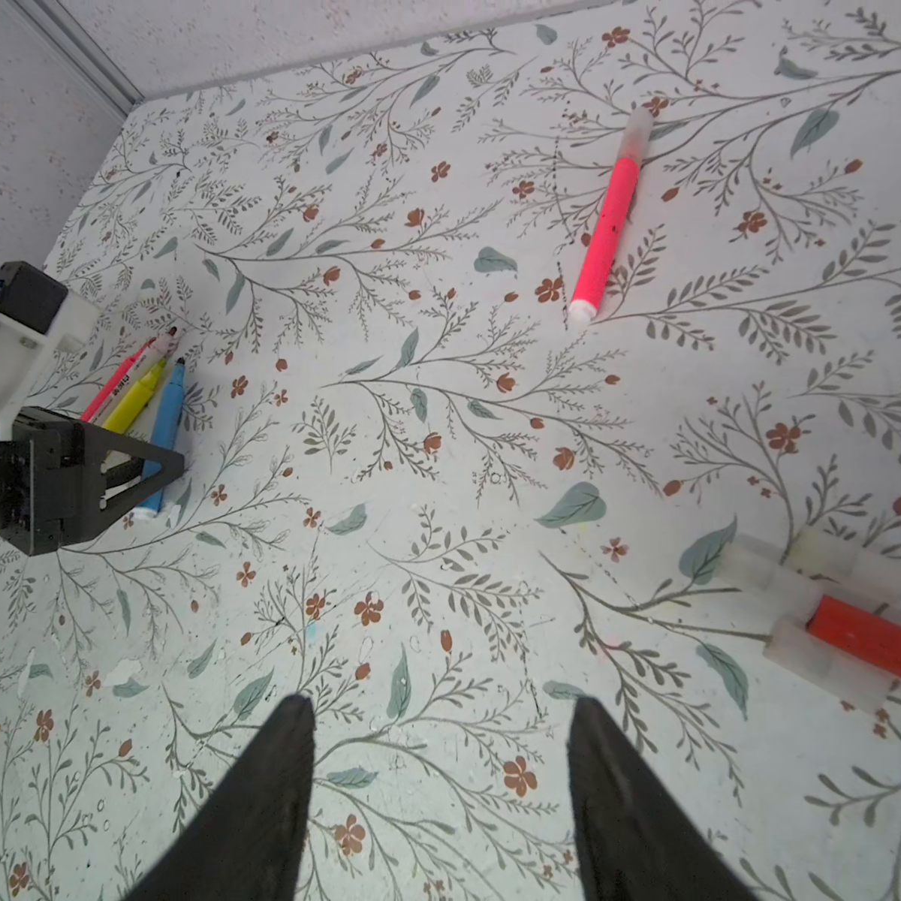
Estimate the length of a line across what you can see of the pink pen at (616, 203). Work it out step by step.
Physical span ≈ 14.1 cm
Edges: (577, 326), (647, 108)
Span in pixels = √((647 - 577)² + (326 - 108)²) = 229 px
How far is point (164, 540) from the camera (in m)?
0.354
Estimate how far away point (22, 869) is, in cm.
30.5
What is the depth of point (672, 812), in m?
0.066
